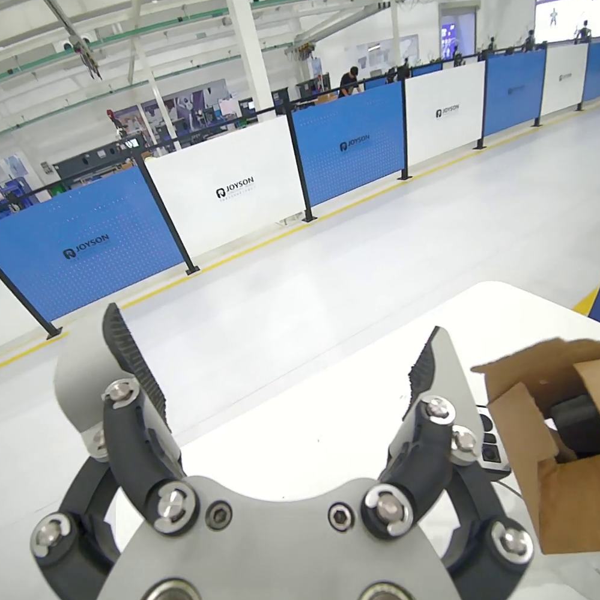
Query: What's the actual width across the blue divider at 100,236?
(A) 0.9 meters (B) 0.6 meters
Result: (A)
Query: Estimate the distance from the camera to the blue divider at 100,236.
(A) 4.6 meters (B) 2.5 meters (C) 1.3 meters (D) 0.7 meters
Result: (B)
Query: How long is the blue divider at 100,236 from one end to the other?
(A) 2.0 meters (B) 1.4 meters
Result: (B)
